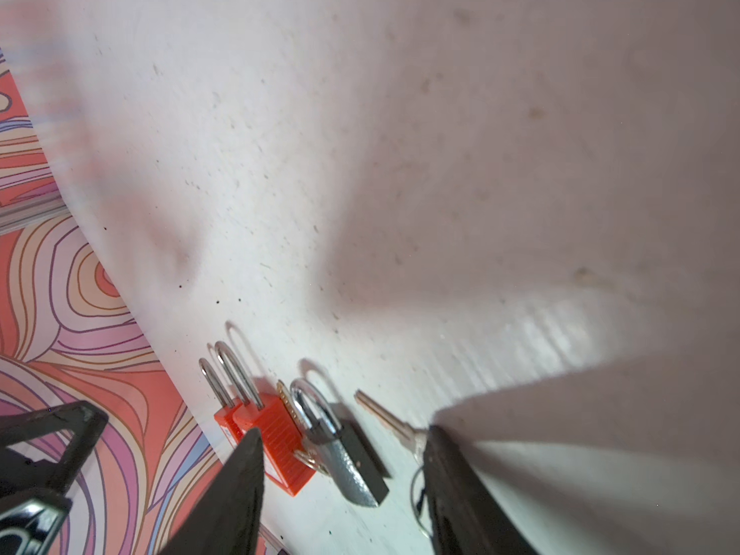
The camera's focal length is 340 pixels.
Distance from the claw tips to the small silver key seen at x=412, y=437 is estimated at 2.8 centimetres.
Distance from the claw tips to the dark-looking padlock seen at x=338, y=447 is estimated at 3.7 centimetres.
